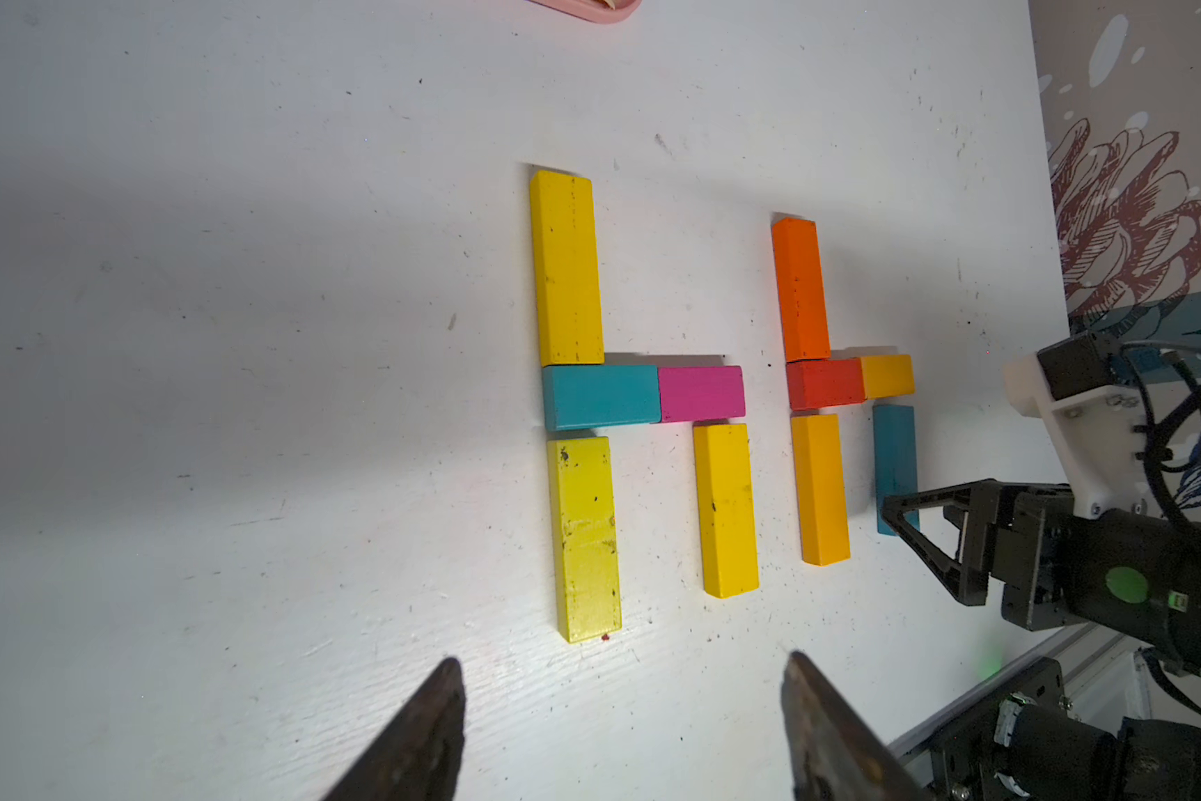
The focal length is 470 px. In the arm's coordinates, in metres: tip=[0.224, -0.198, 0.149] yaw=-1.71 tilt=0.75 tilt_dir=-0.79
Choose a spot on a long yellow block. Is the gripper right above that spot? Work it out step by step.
Long yellow block: pixel (721, 439)
Spot straight below the gripper: (474, 561)
Error right in the picture ≈ 0.130 m
Error up in the picture ≈ 0.053 m
Picture right, in the arm's axes = (cos(yaw), sin(yaw)) = (cos(-1.71), sin(-1.71)) = (-0.139, -0.990)
Picture up, in the arm's axes = (-sin(yaw), cos(yaw)) = (0.990, -0.139)
Move = error right * picture right + error up * picture up = 0.130 * (-0.139, -0.990) + 0.053 * (0.990, -0.139) = (0.034, -0.136) m
New position = tip + move = (0.224, -0.198) + (0.034, -0.136) = (0.258, -0.334) m
Length of the move = sqrt(0.034^2 + (-0.136)^2) = 0.140 m
Lined up (within 0.02 m)? 0.140 >= 0.02, so no
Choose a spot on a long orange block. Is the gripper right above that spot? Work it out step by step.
Long orange block: pixel (791, 233)
Spot straight below the gripper: (474, 561)
Error right in the picture ≈ 0.196 m
Error up in the picture ≈ 0.181 m
Picture right, in the arm's axes = (cos(yaw), sin(yaw)) = (cos(-1.71), sin(-1.71)) = (-0.139, -0.990)
Picture up, in the arm's axes = (-sin(yaw), cos(yaw)) = (0.990, -0.139)
Move = error right * picture right + error up * picture up = 0.196 * (-0.139, -0.990) + 0.181 * (0.990, -0.139) = (0.152, -0.219) m
New position = tip + move = (0.224, -0.198) + (0.152, -0.219) = (0.376, -0.417) m
Length of the move = sqrt(0.152^2 + (-0.219)^2) = 0.267 m
Lined up (within 0.02 m)? 0.267 >= 0.02, so no
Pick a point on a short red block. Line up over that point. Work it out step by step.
Short red block: pixel (823, 381)
Spot straight below the gripper: (474, 561)
Error right in the picture ≈ 0.219 m
Error up in the picture ≈ 0.090 m
Picture right, in the arm's axes = (cos(yaw), sin(yaw)) = (cos(-1.71), sin(-1.71)) = (-0.139, -0.990)
Picture up, in the arm's axes = (-sin(yaw), cos(yaw)) = (0.990, -0.139)
Move = error right * picture right + error up * picture up = 0.219 * (-0.139, -0.990) + 0.090 * (0.990, -0.139) = (0.059, -0.229) m
New position = tip + move = (0.224, -0.198) + (0.059, -0.229) = (0.283, -0.427) m
Length of the move = sqrt(0.059^2 + (-0.229)^2) = 0.236 m
Lined up before moving (within 0.02 m)? 0.236 >= 0.02, so no
